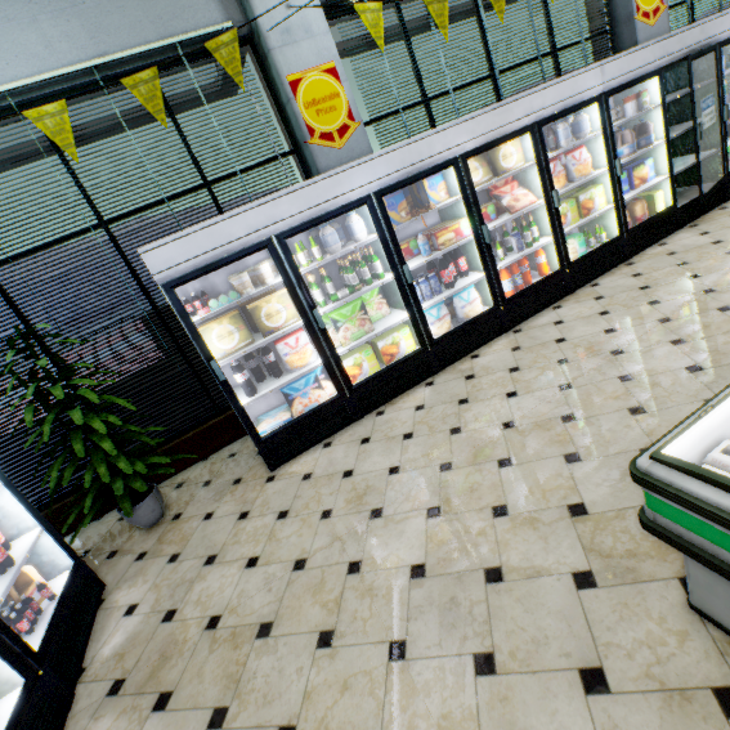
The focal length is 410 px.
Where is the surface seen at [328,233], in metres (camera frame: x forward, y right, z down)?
(3.93, -0.35, -1.26)

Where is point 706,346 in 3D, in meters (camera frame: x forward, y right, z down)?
(3.17, 2.67, -0.14)

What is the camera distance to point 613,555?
2.06 metres

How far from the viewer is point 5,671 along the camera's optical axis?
2422 millimetres

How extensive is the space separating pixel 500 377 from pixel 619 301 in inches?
66.4

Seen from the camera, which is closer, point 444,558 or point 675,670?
point 675,670

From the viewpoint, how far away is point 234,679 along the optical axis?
90.8 inches

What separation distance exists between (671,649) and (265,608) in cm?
214

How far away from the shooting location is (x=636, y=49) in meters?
4.55

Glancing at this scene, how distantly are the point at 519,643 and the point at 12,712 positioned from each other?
2.62 m

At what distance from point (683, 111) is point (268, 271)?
629 centimetres

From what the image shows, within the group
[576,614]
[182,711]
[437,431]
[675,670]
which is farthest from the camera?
[437,431]

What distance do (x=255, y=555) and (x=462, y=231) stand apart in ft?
12.0

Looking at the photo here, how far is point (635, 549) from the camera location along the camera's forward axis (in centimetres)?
205

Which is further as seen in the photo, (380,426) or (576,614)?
(380,426)

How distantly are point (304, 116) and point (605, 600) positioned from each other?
4746mm

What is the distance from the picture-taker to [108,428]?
13.6 feet

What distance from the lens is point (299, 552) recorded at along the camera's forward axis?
9.71 feet

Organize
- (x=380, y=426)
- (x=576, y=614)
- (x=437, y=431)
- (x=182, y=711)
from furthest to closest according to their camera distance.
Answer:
(x=380, y=426), (x=437, y=431), (x=182, y=711), (x=576, y=614)

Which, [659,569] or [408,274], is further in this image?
[408,274]

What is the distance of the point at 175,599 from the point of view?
305 cm

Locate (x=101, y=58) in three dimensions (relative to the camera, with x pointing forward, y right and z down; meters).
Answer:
(3.68, -2.36, -2.75)

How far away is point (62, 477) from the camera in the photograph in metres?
3.75
